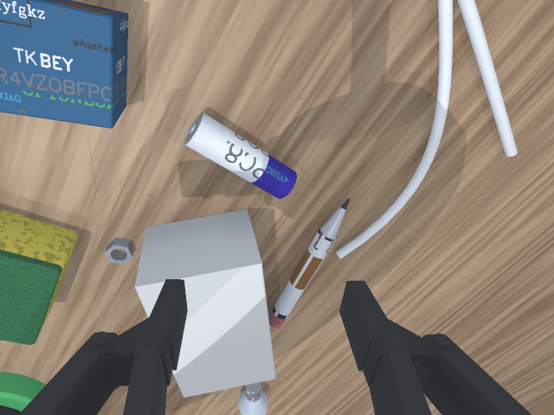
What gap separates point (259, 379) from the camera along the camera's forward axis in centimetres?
24.3

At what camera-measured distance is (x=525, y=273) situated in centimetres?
34.4

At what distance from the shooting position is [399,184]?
24.7cm

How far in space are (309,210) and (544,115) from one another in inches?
6.83

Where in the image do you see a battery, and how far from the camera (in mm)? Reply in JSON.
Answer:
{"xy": [240, 156], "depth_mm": 183}

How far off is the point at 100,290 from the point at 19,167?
0.362ft

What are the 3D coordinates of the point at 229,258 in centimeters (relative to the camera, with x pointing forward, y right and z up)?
(18.6, -2.8, -3.0)

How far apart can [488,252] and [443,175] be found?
0.111 metres

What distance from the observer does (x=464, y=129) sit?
0.234m

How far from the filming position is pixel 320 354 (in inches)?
13.74

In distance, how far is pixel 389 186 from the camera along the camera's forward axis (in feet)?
0.808

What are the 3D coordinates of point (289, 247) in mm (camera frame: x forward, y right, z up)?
(257, 9, -32)

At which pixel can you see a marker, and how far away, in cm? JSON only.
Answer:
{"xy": [306, 268], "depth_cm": 25.5}

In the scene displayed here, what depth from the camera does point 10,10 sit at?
109 mm

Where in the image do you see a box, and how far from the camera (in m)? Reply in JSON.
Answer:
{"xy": [213, 298], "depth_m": 0.187}

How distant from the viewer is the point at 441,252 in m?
0.299

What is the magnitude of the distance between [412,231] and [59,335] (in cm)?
30.9

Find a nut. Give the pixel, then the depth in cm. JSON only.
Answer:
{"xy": [118, 255], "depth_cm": 22.1}

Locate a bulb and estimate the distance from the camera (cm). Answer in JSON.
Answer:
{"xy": [253, 400], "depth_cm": 32.7}
